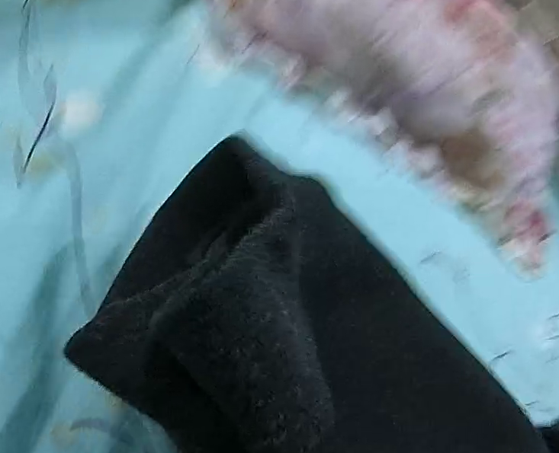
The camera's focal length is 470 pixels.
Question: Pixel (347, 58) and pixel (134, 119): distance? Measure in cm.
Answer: 23.7 cm.

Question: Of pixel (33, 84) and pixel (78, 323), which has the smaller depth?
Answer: Pixel (78, 323).

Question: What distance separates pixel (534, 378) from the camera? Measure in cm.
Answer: 36.6 cm.

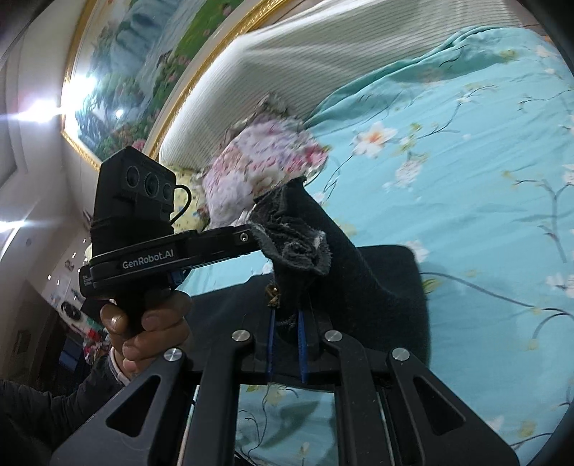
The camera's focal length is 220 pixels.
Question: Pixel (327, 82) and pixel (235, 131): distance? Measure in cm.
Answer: 29.3 cm.

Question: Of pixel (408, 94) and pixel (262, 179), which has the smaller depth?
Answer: Pixel (408, 94).

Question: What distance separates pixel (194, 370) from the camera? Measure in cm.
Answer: 6.3 cm.

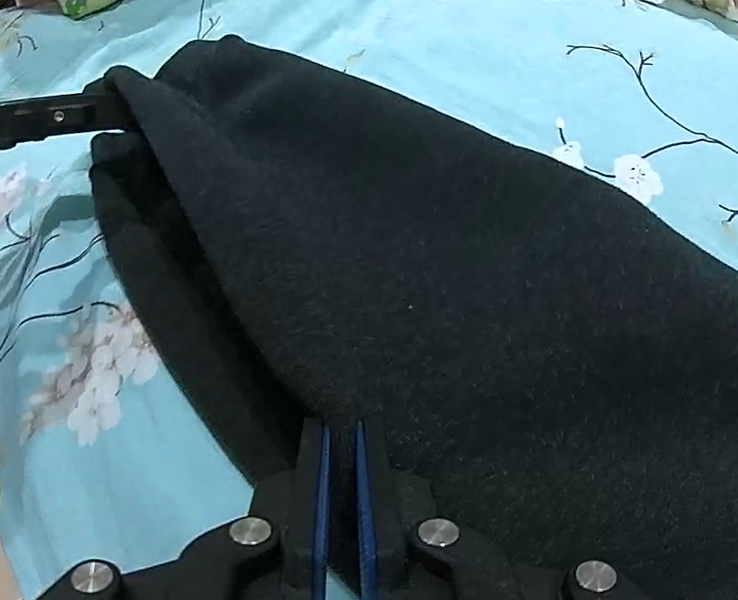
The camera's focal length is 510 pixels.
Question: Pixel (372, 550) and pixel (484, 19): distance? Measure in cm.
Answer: 32.8 cm.

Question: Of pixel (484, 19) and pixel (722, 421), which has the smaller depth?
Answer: Pixel (722, 421).

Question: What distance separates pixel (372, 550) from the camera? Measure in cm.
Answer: 7.5 cm.

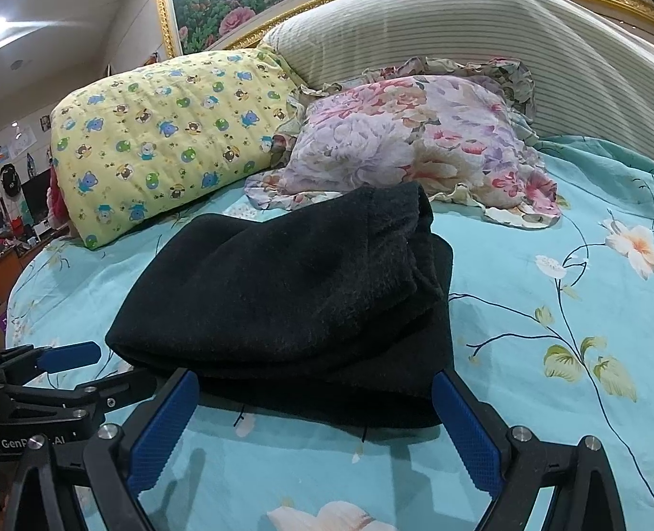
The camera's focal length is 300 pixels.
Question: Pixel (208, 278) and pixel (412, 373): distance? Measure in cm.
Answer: 13.1 cm.

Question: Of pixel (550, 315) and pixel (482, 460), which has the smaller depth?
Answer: Pixel (482, 460).

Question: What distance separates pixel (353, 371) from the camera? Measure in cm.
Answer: 12.9 cm.

